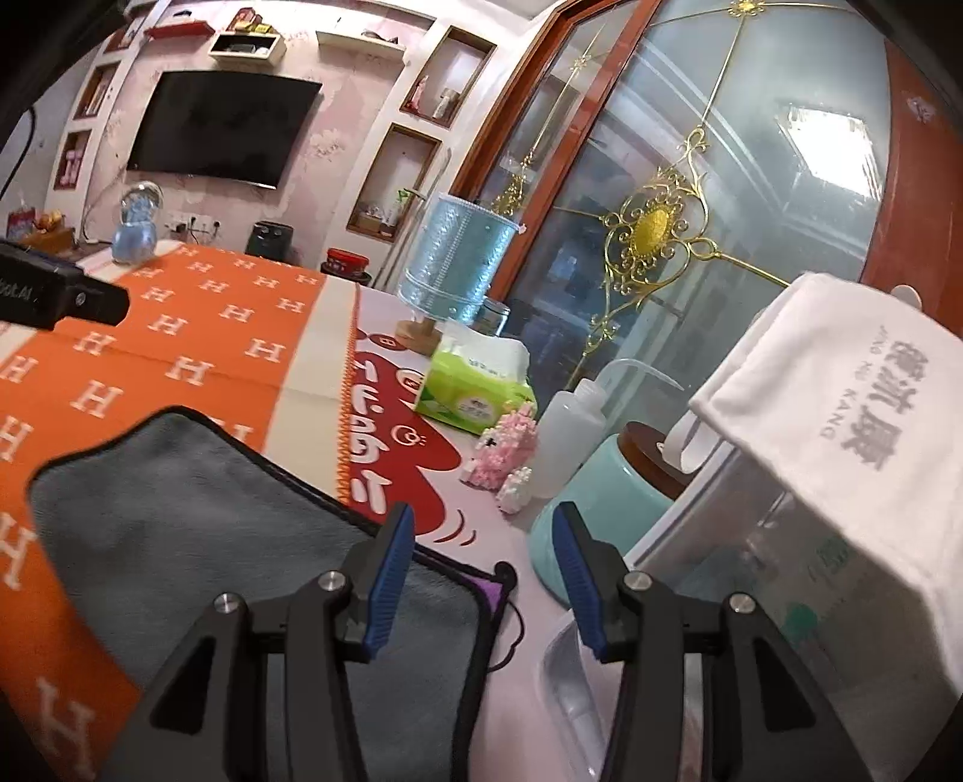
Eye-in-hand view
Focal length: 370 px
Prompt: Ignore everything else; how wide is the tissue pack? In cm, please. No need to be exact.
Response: 13 centimetres

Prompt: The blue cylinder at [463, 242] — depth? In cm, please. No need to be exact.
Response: 49 centimetres

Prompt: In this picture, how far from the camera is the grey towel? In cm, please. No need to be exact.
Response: 19 centimetres

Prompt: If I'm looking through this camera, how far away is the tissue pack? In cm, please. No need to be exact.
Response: 41 centimetres

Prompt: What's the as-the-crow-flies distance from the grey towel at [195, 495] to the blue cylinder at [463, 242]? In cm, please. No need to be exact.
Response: 46 centimetres

